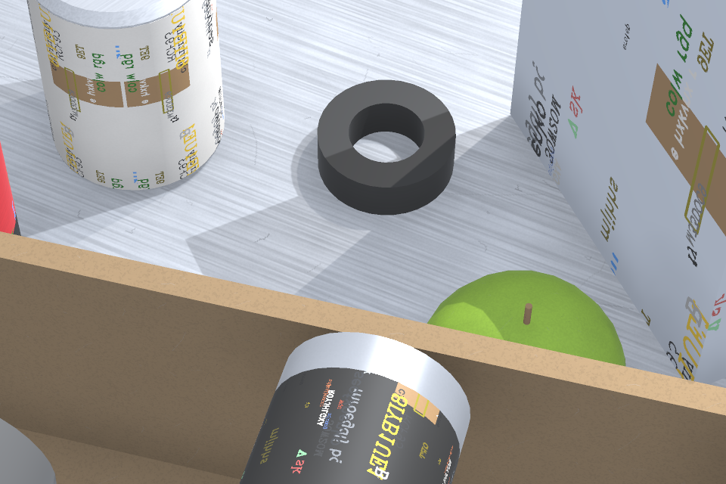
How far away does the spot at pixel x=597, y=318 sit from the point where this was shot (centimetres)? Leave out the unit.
71.9
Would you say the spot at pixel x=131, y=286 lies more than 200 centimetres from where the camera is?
no
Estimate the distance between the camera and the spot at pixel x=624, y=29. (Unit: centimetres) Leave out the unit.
71.6
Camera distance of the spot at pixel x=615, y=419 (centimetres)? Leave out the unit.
64.8
